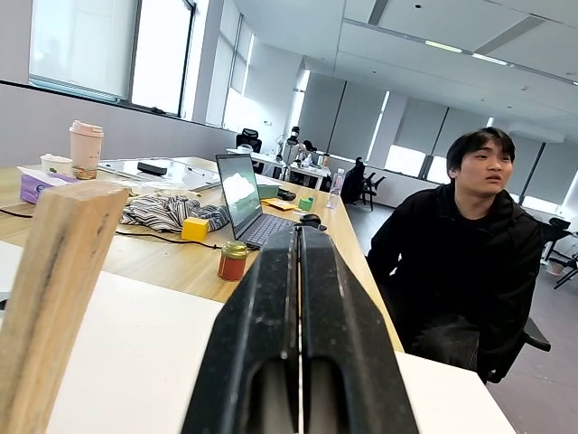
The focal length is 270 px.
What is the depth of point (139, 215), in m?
0.710
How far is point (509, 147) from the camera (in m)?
0.881
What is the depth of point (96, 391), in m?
0.280
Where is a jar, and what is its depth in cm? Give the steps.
Location: (233, 253)
Edge pixels: (229, 279), (237, 240)
Span in the image = sqrt((237 - 229)**2 + (279 - 240)**2) = 40 px
Physical span ~ 8.2 cm
Distance = focal length * physical span / span in the image = 270 * 8.2 / 40 = 55.4 cm
